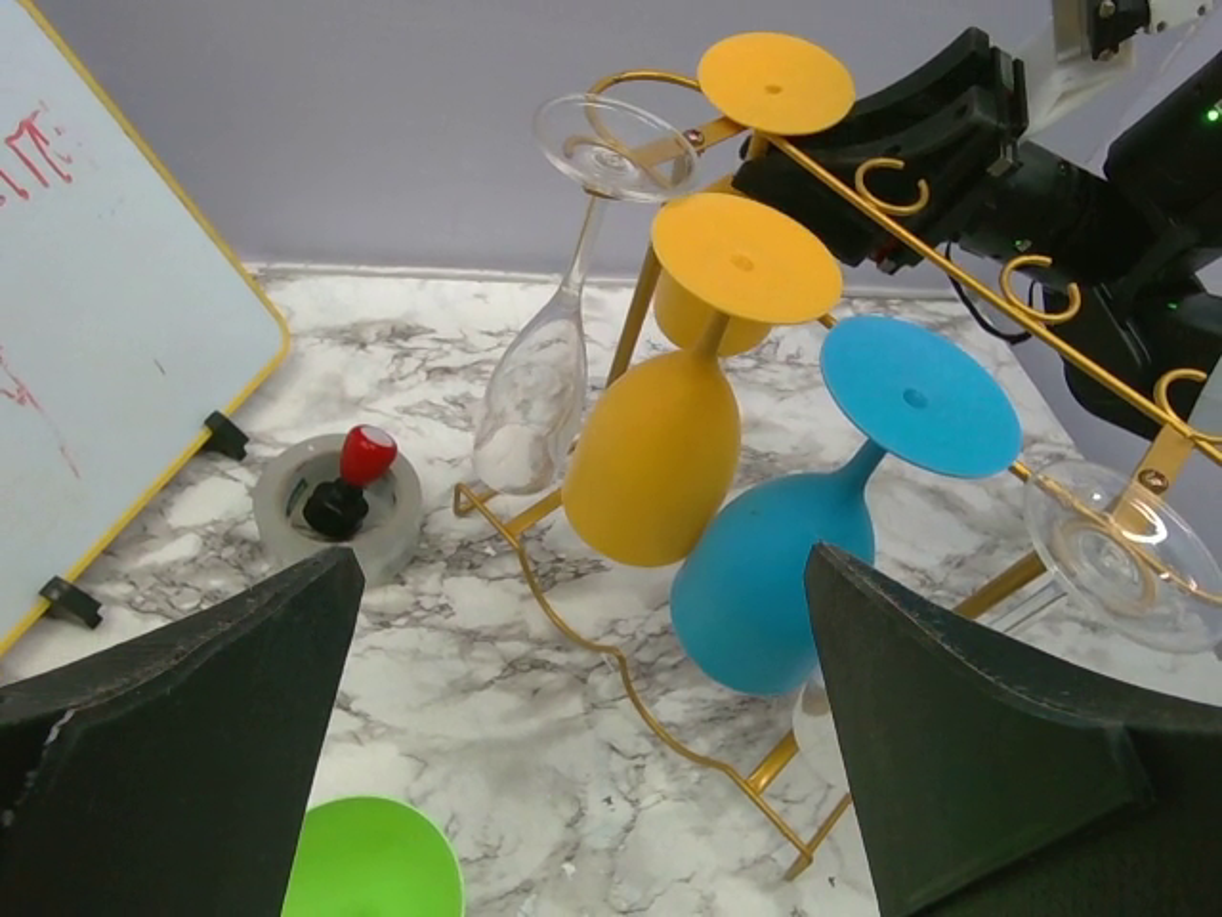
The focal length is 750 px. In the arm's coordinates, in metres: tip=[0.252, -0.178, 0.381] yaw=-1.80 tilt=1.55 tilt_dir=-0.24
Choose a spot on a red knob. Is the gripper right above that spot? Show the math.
Red knob: pixel (367, 457)
Where the gripper would land: (450, 888)
Gap right in the picture ~ -0.093 m
Gap up in the picture ~ 0.241 m
Picture right, in the arm's axes = (cos(yaw), sin(yaw)) = (cos(-1.80), sin(-1.80)) = (-0.227, -0.974)
Picture up, in the arm's axes = (-sin(yaw), cos(yaw)) = (0.974, -0.227)
Move = gap right * picture right + gap up * picture up = -0.093 * (-0.227, -0.974) + 0.241 * (0.974, -0.227) = (0.256, 0.036) m
Target = tip + move = (0.252, -0.178) + (0.256, 0.036) = (0.508, -0.142) m
Distance to move = sqrt(0.256**2 + 0.036**2) = 0.259 m
Lined up (within 0.02 m)? 0.259 >= 0.02, so no
